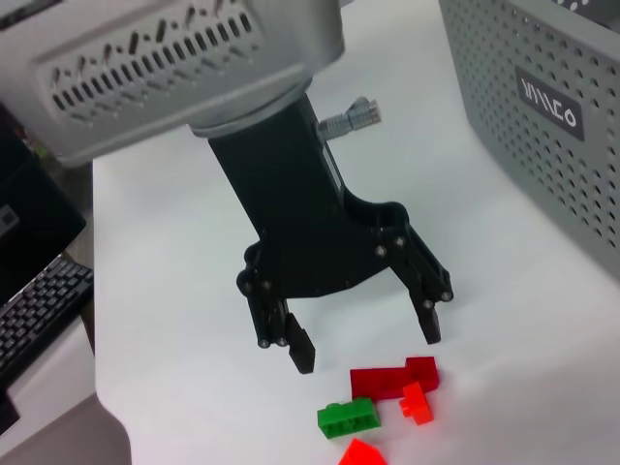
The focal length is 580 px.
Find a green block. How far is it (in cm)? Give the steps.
Position in the image: (354, 417)
Edges: (318, 424), (375, 410)
Size in pixels = √((375 − 318)² + (424 − 410)²) = 59 px
Actual size ≈ 3.1 cm
Distance from the camera = focal length × actual size / size in pixels = 580 × 3.1 / 59 = 30.5 cm
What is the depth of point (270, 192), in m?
0.248
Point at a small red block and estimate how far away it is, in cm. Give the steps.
Position in the image: (422, 368)
Edges: (419, 358), (428, 391)
Size in pixels = √((428 − 419)² + (391 − 358)²) = 34 px
Actual size ≈ 1.9 cm
Distance from the camera = focal length × actual size / size in pixels = 580 × 1.9 / 34 = 32.4 cm
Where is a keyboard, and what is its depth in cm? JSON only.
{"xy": [35, 317], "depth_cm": 79.0}
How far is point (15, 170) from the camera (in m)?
0.669
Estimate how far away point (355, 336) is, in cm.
35.9
